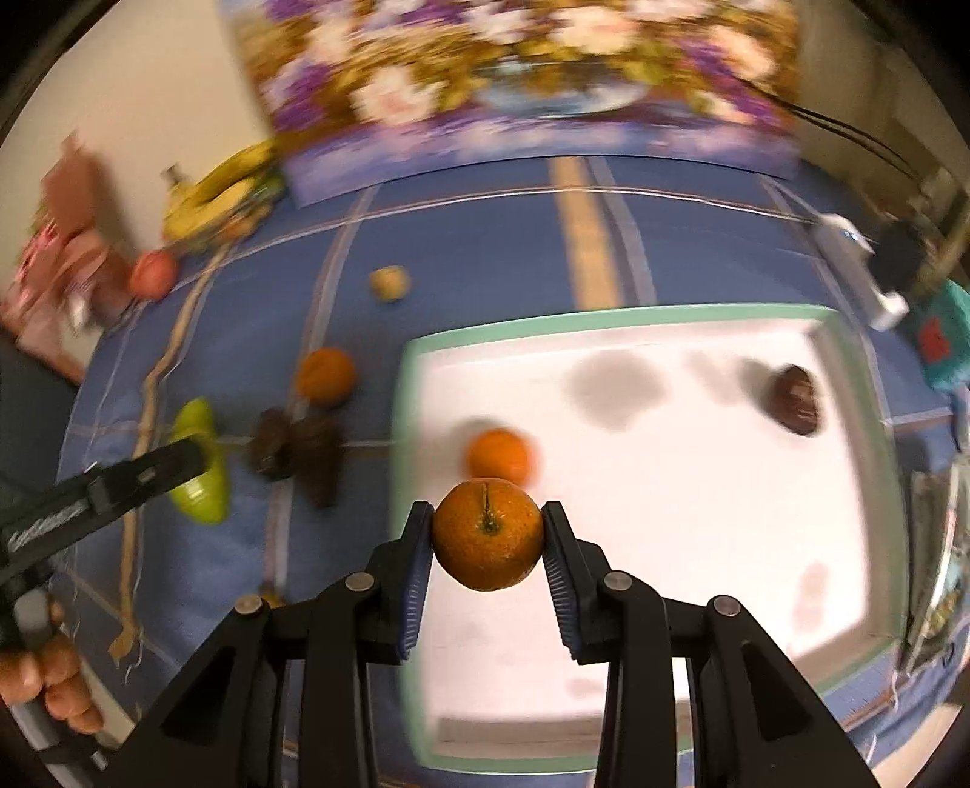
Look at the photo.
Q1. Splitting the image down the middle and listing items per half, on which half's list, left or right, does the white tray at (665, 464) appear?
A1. Right

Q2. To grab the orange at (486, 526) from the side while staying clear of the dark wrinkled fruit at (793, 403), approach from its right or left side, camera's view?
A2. Left

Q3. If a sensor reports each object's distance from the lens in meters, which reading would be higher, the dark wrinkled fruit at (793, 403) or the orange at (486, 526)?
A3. The dark wrinkled fruit

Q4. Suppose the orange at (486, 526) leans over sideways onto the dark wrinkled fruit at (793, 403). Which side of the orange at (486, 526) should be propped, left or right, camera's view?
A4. Right

